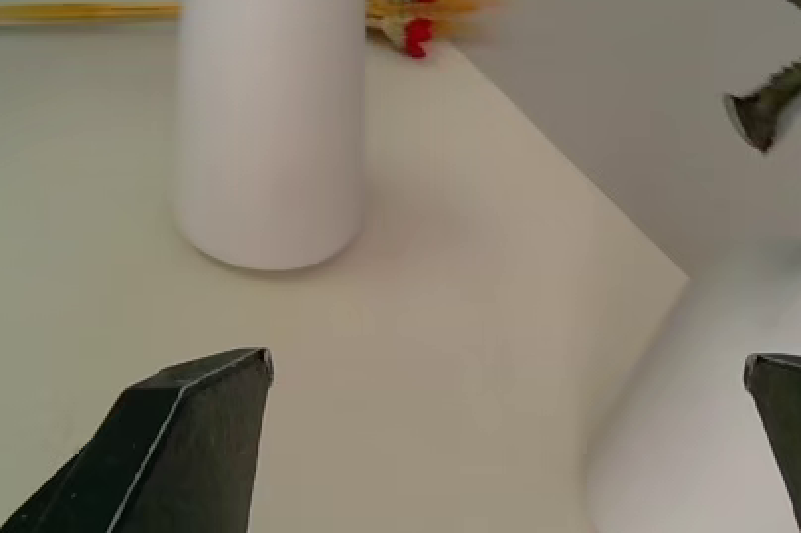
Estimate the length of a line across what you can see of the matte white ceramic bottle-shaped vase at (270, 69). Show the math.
True size ≈ 6.6 cm
Edges: (179, 69), (361, 69)
Size in the image = 361 - 179 = 182 px
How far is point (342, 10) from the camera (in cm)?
27.1
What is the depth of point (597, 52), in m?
0.54
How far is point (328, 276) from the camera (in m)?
0.34
